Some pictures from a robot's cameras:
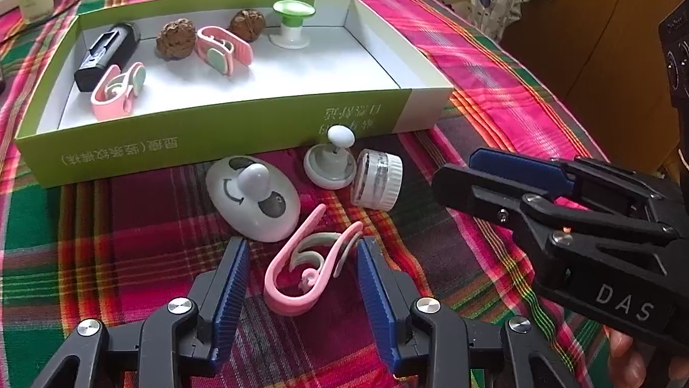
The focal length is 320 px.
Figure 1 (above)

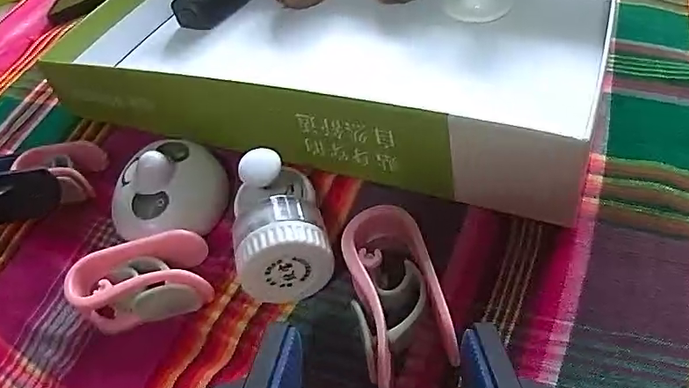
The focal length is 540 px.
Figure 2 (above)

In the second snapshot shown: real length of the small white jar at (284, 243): 0.044 meters.
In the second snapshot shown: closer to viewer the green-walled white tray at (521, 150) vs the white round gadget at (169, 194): The green-walled white tray.
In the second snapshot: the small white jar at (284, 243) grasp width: 0.027 meters.
